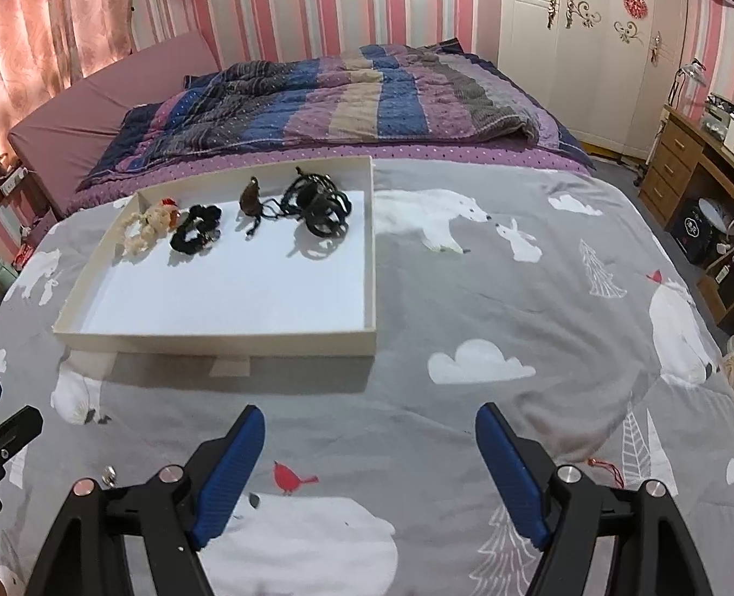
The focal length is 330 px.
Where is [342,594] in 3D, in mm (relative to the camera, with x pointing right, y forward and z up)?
(-15, 140, -175)

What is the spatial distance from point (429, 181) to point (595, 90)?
2.480m

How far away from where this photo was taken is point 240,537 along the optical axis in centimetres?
16.2

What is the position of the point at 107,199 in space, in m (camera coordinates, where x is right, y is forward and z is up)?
(-1.083, 1.040, 0.432)

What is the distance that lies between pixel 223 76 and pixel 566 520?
217.6 cm

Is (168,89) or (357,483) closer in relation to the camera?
(357,483)

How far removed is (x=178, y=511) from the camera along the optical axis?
0.058m

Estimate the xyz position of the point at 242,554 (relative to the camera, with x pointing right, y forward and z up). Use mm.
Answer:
(-80, 154, -161)

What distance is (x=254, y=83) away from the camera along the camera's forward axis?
1.409 m

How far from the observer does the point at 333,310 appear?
27.0cm

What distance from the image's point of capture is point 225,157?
105.1 centimetres

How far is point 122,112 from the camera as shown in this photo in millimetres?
1305

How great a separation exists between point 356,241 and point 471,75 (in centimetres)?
171.7

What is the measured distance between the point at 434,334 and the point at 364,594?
0.633 ft

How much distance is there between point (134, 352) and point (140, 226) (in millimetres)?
199

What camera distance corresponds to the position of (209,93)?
1394 mm

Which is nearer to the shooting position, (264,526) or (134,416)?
(264,526)

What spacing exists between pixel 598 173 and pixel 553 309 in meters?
2.397

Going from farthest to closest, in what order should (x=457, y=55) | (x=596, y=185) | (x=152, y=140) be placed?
(x=457, y=55) → (x=152, y=140) → (x=596, y=185)

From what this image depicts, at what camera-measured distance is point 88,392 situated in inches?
8.83

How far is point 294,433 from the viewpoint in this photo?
0.684 feet

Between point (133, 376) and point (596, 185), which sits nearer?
point (133, 376)

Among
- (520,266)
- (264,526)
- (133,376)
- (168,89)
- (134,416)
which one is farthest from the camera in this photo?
(168,89)
